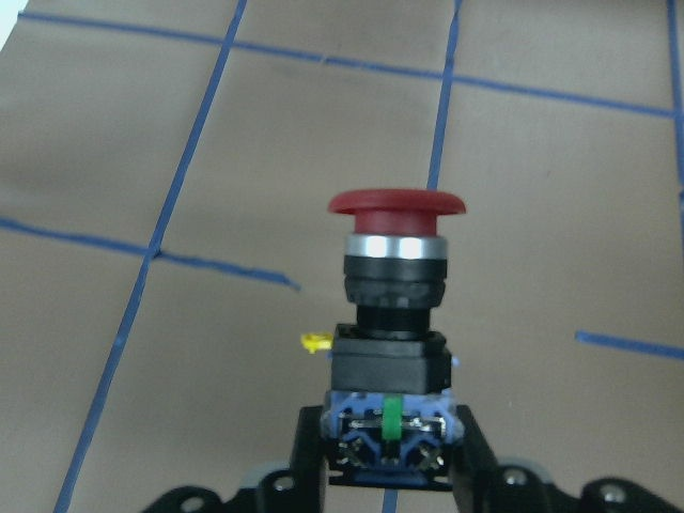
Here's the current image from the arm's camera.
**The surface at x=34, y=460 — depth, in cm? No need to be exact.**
38 centimeters

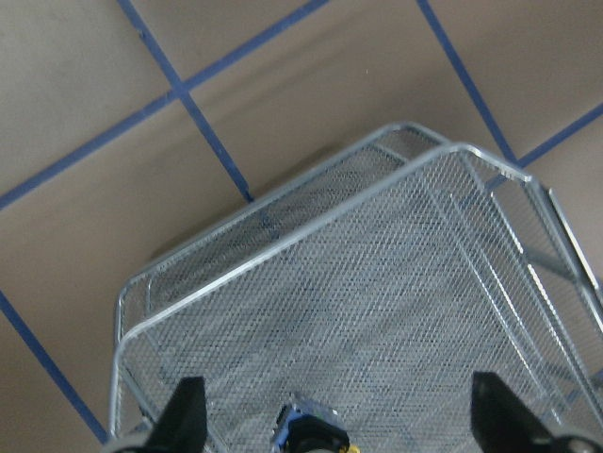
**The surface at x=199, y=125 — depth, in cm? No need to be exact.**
40 centimeters

